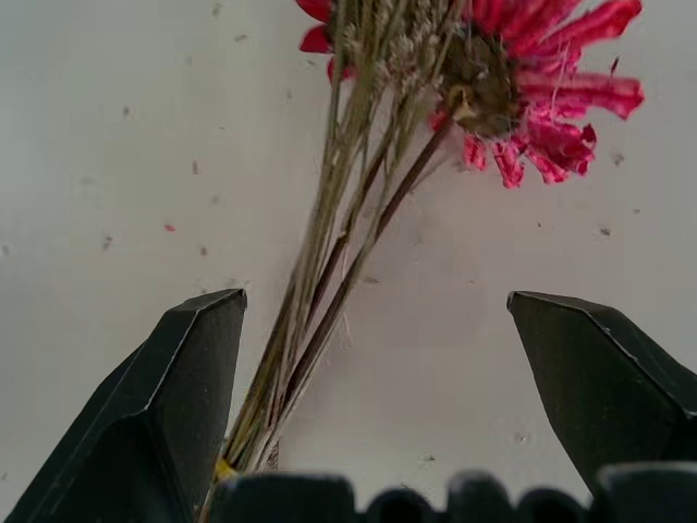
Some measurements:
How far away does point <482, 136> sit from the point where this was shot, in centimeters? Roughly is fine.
I'd say 12 centimeters.
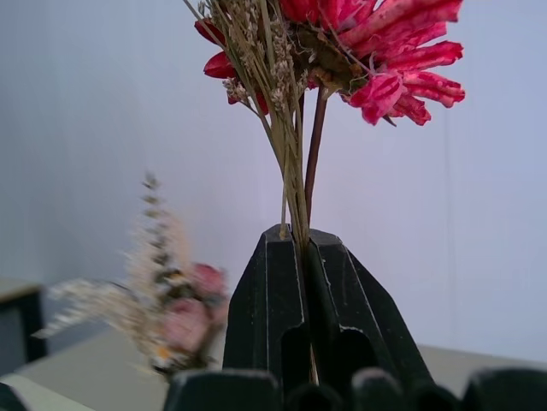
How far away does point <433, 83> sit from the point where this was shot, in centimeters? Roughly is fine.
I'd say 11 centimeters.
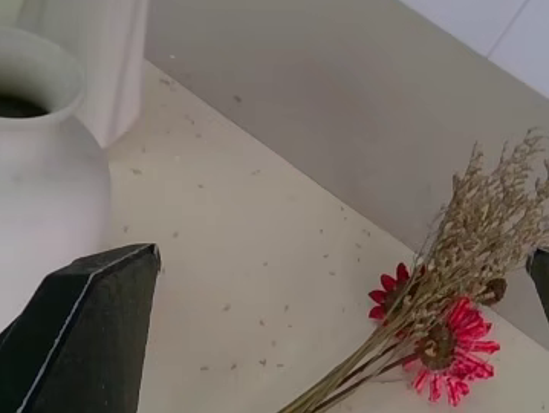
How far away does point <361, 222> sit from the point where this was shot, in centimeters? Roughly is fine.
I'd say 45 centimeters.
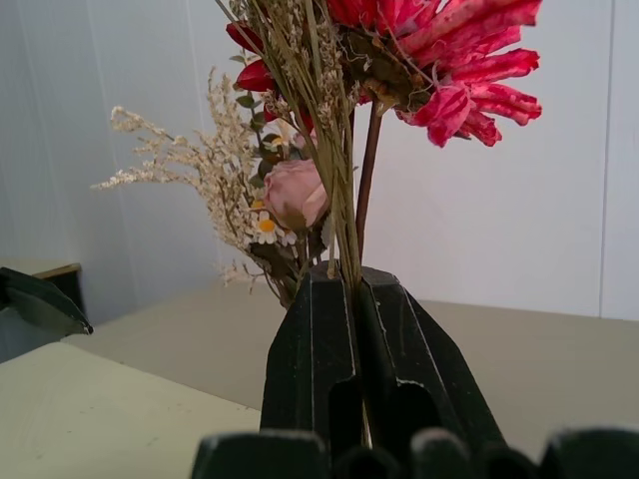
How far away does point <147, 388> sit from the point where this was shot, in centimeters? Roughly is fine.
I'd say 53 centimeters.
